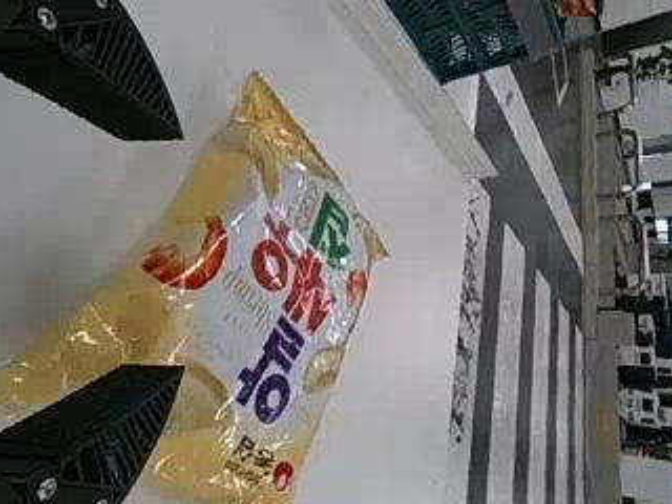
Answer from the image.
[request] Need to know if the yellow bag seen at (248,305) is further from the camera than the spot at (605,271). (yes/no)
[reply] No
